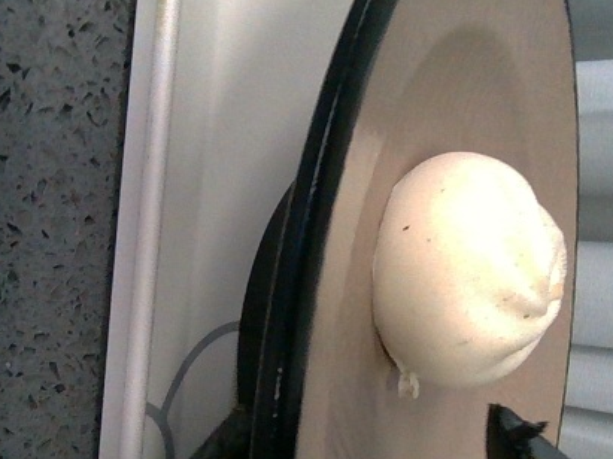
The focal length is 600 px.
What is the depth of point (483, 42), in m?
0.152
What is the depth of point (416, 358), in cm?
13.5
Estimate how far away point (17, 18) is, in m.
0.088
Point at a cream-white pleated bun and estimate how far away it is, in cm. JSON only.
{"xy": [470, 260], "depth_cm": 12.7}
